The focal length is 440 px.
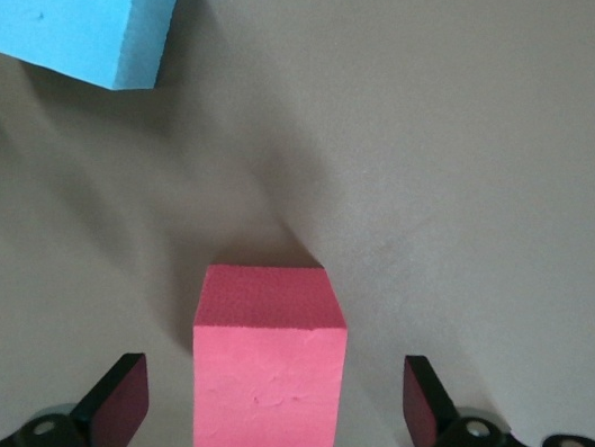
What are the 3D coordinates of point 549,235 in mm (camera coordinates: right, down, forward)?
(134, 6, 229)

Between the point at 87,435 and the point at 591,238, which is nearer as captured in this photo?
the point at 87,435

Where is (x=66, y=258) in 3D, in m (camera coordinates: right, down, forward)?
(-0.110, 0.017, 0.209)

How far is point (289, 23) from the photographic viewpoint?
186 mm

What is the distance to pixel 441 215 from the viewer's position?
22.0 centimetres

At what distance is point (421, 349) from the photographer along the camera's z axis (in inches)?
9.58

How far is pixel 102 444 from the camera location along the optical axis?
11.9 cm

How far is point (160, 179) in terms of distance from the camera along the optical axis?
0.20m

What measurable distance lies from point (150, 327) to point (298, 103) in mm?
134

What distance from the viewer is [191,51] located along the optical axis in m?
0.19

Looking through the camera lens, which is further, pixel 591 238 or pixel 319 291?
pixel 591 238

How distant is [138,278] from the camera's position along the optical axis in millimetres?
215

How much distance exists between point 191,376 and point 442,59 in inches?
8.00

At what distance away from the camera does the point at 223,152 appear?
201mm

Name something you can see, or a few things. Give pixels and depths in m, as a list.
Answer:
- red block (268, 373): 0.157 m

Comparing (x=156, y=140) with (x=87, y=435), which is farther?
(x=156, y=140)

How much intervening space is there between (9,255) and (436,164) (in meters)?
0.21
